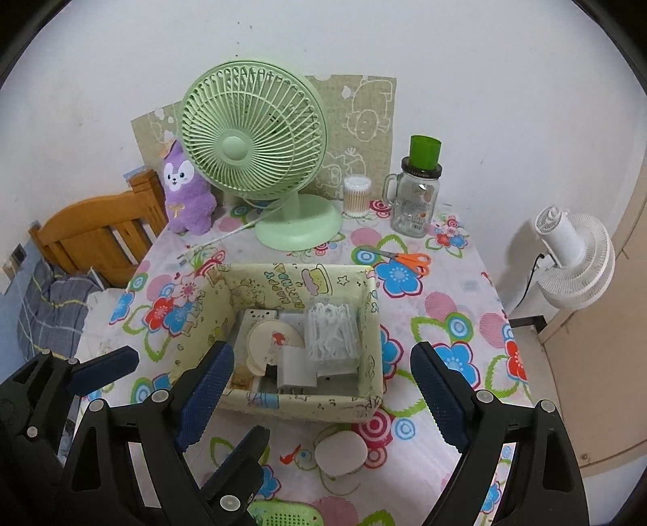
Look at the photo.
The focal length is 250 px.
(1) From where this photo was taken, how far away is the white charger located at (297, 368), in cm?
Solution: 25.9 cm
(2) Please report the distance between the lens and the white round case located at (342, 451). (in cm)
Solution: 21.7 cm
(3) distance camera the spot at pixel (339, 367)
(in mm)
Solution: 261 mm
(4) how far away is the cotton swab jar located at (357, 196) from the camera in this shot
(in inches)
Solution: 18.6 in
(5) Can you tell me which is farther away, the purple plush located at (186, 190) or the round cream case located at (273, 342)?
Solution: the purple plush
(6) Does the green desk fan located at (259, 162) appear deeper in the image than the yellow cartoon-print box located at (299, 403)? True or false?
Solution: true
